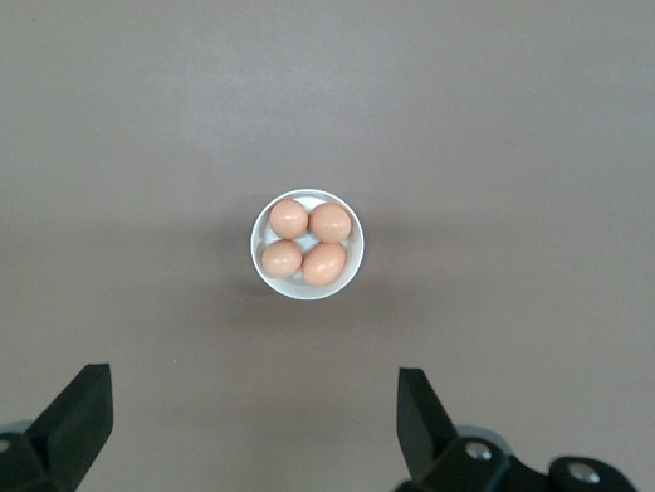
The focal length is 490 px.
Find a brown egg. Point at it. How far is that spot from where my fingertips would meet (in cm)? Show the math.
Where the fingertips would meet: at (259, 378), depth ≈ 16.4 cm
Brown egg: at (326, 261), depth ≈ 51.4 cm
Forward = object depth - fingertip depth = 51.4 - 16.4 = 35.0 cm
Right of the fingertips ≈ 4.8 cm
Down from the fingertips ≈ 0.4 cm
Distance = sqrt(forward^2 + right^2 + down^2) = sqrt(35.0^2 + 4.8^2 + 0.4^2) = 35.3 cm
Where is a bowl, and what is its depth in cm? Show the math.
Pixel: (292, 287)
Opposite edges: (250, 244), (363, 244)
Apparent size = 363 - 250 = 113 px
Physical size ≈ 12.2 cm
Distance from the camera = focal length * physical size / apparent size = 490 * 12.2 / 113 = 52.9 cm
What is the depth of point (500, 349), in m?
0.581
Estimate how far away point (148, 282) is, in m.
0.567
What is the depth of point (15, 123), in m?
0.545
